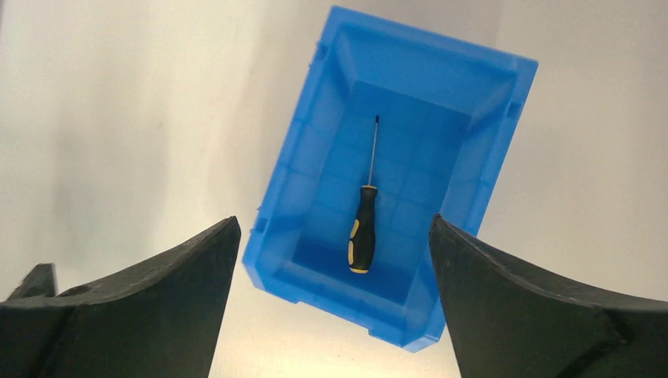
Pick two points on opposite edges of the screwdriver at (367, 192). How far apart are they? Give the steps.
True size ≈ 16.0 cm
Endpoints: (358, 272), (377, 115)
Size in the image = √((377 - 358)² + (272 - 115)²) = 158 px
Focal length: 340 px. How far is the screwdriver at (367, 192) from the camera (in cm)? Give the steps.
Distance = focal length × true size / size in the image = 340 × 16.0 / 158 = 34.4 cm
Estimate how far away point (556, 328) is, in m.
0.06
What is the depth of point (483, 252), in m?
0.10
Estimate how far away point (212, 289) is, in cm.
11.5
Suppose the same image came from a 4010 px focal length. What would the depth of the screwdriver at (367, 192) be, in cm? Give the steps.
Distance = focal length × true size / size in the image = 4010 × 16.0 / 158 = 406.1 cm
